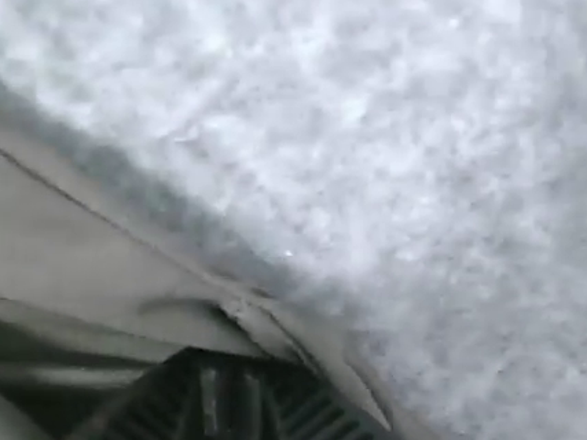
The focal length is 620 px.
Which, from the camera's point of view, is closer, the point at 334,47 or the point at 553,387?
the point at 334,47

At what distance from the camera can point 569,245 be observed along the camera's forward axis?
122 mm

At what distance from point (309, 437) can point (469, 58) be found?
0.224 ft

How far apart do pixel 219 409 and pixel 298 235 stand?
3.5cm

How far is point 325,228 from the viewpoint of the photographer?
0.11 m

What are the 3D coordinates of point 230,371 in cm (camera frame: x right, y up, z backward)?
(-1.2, -2.8, -11.4)

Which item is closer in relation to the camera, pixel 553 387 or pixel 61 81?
pixel 61 81

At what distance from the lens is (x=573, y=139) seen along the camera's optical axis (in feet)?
0.38

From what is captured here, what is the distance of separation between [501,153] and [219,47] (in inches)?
2.09

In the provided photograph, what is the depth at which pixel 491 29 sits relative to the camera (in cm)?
10.8

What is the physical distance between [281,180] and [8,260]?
0.05 metres

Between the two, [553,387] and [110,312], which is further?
[553,387]

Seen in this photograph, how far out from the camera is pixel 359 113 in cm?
10.9

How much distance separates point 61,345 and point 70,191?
2.9 centimetres

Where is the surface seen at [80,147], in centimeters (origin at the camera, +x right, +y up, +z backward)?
(-3.6, 1.2, -10.4)

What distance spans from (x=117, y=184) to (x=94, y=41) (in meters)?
0.02

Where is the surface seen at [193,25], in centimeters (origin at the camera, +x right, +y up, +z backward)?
(-1.6, 3.1, -10.1)

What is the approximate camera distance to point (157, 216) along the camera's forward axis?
4.30 inches

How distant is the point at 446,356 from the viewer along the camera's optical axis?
0.12 metres

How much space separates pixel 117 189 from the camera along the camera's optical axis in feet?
0.35

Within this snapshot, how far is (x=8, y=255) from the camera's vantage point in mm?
98
